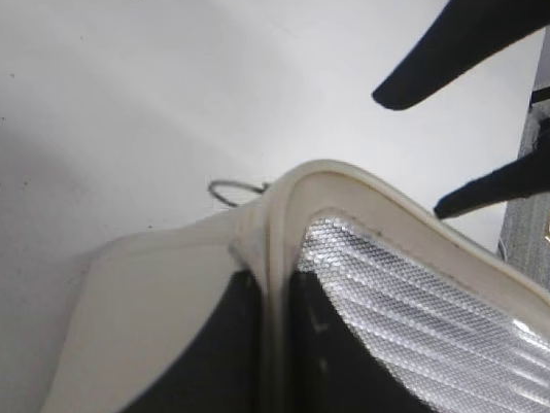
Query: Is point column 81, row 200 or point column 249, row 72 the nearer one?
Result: That's point column 81, row 200.
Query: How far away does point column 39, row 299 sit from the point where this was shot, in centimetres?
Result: Point column 39, row 299 sits about 20.9cm away.
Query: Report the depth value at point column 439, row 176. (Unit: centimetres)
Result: 37.0cm, roughly.
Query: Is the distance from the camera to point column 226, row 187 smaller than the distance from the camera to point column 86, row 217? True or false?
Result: False
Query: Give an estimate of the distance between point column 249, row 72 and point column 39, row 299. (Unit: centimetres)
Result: It comes to 15.8cm.
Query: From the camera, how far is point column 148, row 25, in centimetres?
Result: Its depth is about 24.9cm.
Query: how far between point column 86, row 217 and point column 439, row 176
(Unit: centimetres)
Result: Roughly 25.1cm in a straight line.
